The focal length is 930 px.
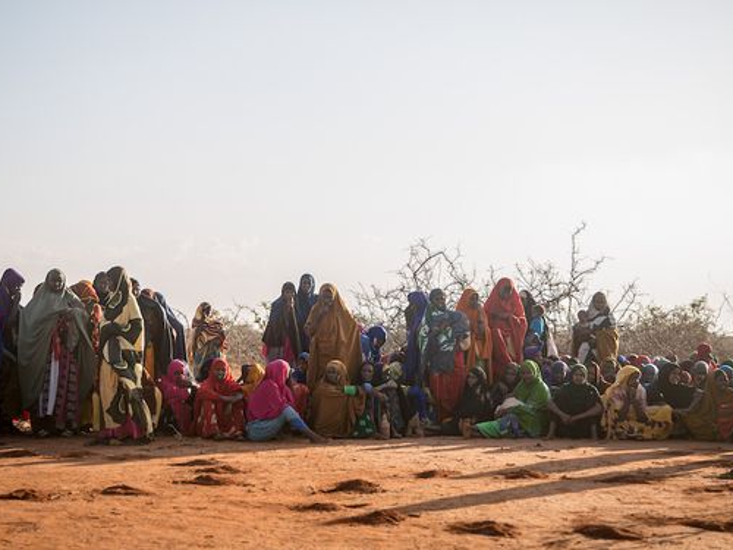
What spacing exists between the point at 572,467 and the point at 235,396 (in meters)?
4.01

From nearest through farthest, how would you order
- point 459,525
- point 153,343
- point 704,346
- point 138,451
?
point 459,525 < point 138,451 < point 153,343 < point 704,346

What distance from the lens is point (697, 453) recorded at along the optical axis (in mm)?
9430

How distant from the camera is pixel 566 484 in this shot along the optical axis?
730 centimetres

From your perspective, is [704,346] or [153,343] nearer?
[153,343]

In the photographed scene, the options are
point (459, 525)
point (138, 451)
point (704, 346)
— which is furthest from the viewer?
point (704, 346)

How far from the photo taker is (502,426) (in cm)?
1082

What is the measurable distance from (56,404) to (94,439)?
2.69 feet

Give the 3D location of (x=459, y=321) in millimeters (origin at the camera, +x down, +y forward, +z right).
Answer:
(584, 11558, 1159)

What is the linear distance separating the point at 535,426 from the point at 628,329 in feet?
32.3

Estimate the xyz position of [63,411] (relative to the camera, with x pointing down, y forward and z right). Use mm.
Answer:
(1512, 10378, -3355)

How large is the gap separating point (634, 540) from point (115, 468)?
445 cm

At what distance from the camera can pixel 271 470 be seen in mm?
7989

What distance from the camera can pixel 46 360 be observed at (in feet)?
34.4

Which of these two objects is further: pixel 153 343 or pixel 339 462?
pixel 153 343

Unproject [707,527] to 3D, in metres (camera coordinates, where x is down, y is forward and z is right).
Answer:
(1.56, 5.70, 2.10)

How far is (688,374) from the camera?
11.3 m

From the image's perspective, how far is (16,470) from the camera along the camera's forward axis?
7.70 m

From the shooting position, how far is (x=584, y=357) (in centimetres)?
1297

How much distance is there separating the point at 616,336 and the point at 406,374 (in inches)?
130

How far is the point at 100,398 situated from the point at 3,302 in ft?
6.26

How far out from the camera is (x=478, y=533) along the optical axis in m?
5.49

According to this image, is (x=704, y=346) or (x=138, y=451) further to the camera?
(x=704, y=346)
